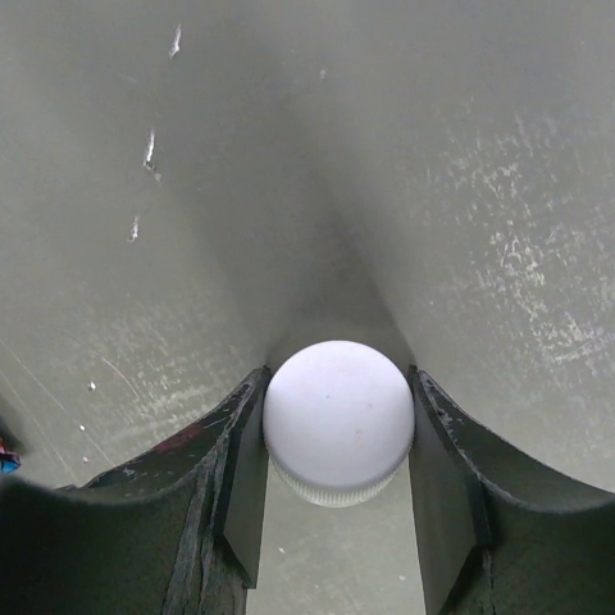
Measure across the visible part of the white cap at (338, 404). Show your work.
True size ≈ 4.2 cm
Opposite edges: (338, 341), (338, 505)
Size in the image = 505 − 341 = 164 px
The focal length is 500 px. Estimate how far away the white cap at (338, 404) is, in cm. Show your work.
Distance = focal length × true size / size in the image = 500 × 4.2 / 164 = 12.8 cm
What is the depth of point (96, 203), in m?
0.14
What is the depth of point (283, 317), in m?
0.15
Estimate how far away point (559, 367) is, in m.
0.15
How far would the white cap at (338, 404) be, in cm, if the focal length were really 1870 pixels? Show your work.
Distance = focal length × true size / size in the image = 1870 × 4.2 / 164 = 47.9 cm
